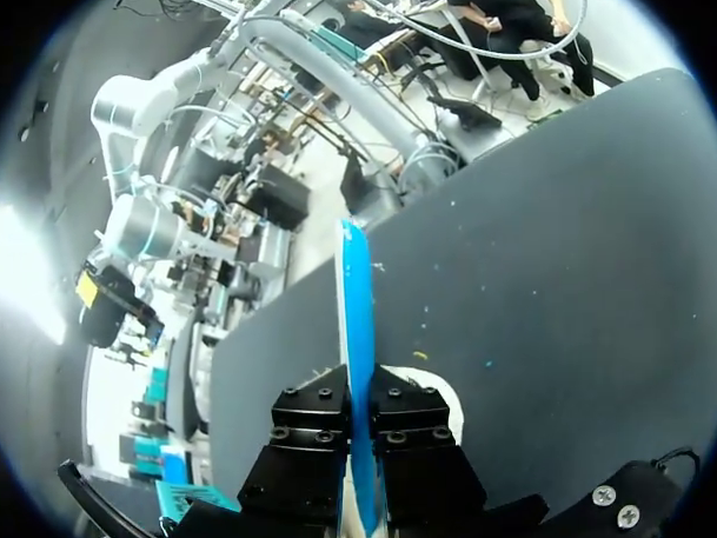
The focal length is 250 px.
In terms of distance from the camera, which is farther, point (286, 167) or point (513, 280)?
point (286, 167)

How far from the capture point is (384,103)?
29.33 inches

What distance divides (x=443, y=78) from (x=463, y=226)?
2.261 metres

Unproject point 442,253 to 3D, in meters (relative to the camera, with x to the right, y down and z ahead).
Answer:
(0.071, -0.013, 0.204)

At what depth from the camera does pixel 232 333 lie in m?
0.501

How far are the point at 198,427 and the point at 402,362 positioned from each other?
48.39 inches

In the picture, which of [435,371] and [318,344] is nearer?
[435,371]

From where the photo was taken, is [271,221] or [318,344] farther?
[271,221]

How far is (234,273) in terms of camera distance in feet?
7.041

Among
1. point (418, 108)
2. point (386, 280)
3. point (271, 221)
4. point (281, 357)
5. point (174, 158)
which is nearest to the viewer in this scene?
point (386, 280)

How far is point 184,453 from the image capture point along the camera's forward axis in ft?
2.407

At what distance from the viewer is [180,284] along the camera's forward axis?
9.643 feet

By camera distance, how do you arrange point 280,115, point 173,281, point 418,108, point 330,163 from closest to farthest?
1. point 418,108
2. point 330,163
3. point 173,281
4. point 280,115

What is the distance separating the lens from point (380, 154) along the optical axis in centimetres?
167.1

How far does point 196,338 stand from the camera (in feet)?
3.398

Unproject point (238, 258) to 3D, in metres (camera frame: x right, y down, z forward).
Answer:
(-0.949, -0.090, 1.813)

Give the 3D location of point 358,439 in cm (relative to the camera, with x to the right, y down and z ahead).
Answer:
(0.0, 6.7, 8.2)

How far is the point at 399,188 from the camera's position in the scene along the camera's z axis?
904 millimetres

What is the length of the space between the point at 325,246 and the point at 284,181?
87.0 centimetres

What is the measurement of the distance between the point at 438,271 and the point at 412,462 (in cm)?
16.3

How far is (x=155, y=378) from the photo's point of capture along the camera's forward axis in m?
1.726

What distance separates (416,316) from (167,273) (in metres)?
3.690

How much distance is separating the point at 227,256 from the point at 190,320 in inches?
37.33
